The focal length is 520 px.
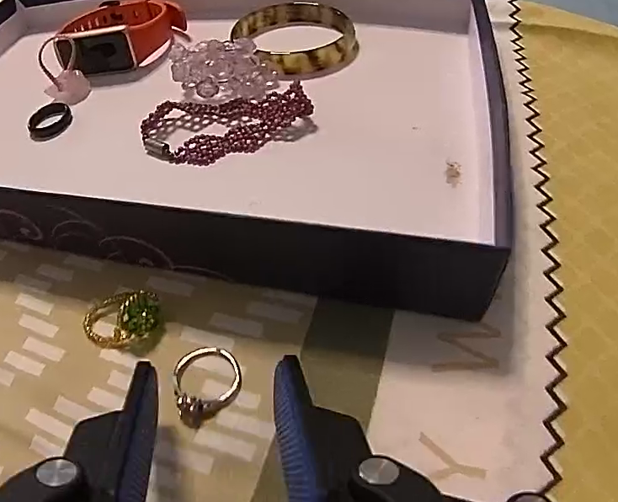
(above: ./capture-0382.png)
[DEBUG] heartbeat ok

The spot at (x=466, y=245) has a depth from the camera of 121 millimeters.
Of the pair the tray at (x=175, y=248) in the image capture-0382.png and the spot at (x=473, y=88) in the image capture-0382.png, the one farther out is the spot at (x=473, y=88) in the image capture-0382.png.
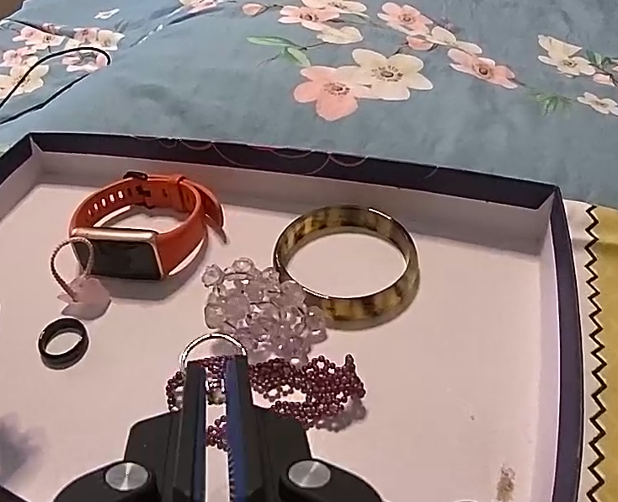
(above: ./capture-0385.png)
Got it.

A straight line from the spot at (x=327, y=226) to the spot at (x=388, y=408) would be 98 millimeters long.
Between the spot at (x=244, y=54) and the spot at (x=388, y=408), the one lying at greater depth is the spot at (x=244, y=54).
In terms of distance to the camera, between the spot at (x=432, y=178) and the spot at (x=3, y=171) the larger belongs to the spot at (x=3, y=171).
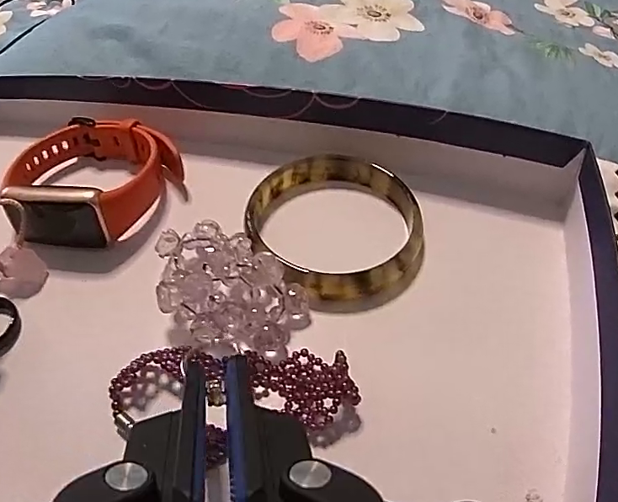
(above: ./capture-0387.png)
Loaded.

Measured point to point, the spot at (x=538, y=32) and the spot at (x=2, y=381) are 568 millimeters apart.
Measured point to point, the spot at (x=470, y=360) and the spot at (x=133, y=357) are 104 millimeters apart.
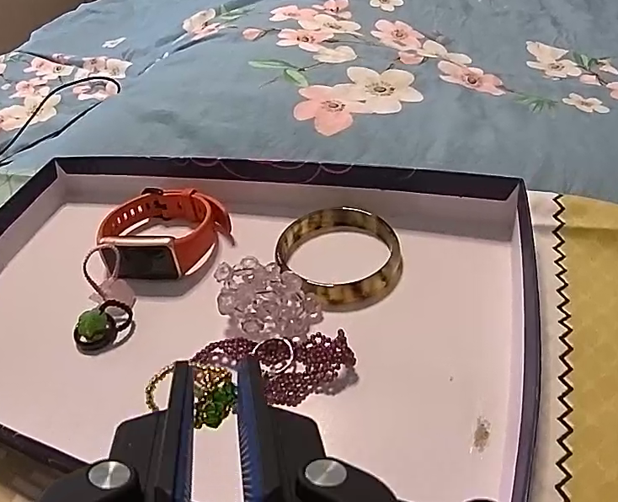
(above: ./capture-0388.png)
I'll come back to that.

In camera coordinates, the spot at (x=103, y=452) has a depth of 189 millimeters.
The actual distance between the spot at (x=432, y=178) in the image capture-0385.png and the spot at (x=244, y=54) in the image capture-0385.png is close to 354 millimeters.
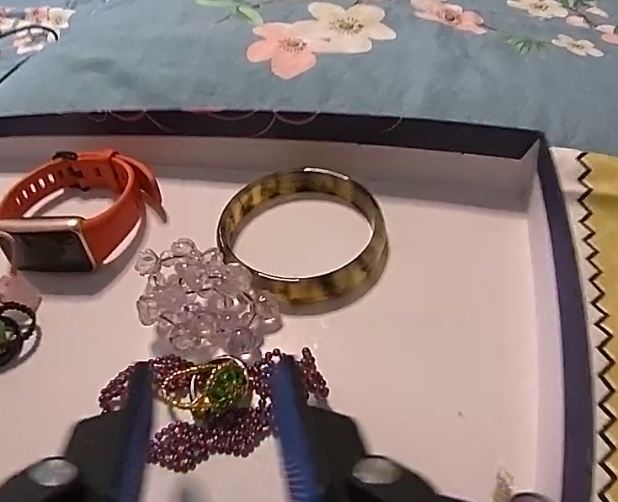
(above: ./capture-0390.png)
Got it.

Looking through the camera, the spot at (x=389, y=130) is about 200 millimeters away.
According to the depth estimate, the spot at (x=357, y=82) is 400 millimeters from the camera.
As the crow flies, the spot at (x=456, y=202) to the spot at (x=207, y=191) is 104 millimeters.
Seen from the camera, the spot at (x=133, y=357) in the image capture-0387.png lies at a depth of 152 millimeters.
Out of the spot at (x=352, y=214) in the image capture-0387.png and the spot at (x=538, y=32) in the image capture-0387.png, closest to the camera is the spot at (x=352, y=214) in the image capture-0387.png.
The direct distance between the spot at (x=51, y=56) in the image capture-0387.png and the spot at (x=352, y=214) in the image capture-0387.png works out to 376 millimeters.
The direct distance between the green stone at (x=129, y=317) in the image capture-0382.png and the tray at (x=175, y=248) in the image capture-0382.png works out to 25 millimeters.
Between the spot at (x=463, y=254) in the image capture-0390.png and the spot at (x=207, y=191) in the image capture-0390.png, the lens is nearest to the spot at (x=463, y=254) in the image capture-0390.png.
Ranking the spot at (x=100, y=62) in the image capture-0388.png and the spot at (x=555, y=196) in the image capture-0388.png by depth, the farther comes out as the spot at (x=100, y=62) in the image capture-0388.png.
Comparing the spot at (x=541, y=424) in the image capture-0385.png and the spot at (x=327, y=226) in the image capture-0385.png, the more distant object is the spot at (x=327, y=226) in the image capture-0385.png.
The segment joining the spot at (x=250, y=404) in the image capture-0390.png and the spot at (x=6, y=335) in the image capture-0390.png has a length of 96 millimeters.
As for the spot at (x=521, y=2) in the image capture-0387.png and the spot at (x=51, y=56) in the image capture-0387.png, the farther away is the spot at (x=521, y=2) in the image capture-0387.png.
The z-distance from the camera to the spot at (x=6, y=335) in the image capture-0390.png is 166 millimeters.
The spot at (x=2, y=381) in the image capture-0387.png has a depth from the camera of 144 millimeters.
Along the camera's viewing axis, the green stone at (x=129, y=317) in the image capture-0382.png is 142 millimeters out.
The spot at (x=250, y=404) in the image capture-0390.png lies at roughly 151 millimeters from the camera.
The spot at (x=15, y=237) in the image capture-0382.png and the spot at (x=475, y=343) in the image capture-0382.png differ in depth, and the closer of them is the spot at (x=475, y=343) in the image capture-0382.png.
